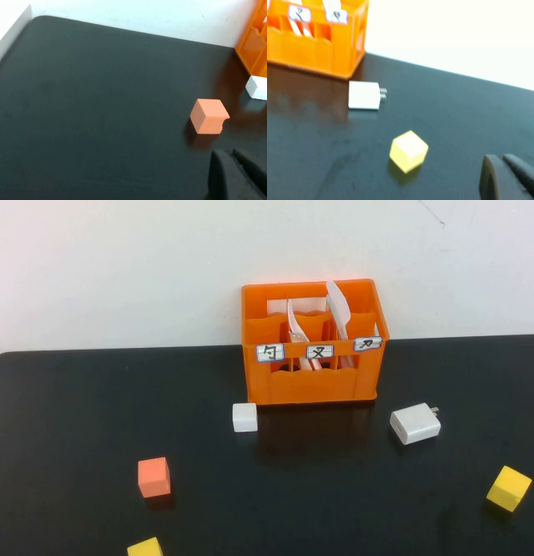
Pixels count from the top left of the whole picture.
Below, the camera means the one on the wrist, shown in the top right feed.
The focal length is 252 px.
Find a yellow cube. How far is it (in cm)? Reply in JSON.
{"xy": [409, 150], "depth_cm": 34.2}
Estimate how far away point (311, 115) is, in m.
0.409
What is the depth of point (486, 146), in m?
0.435
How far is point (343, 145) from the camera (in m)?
0.373
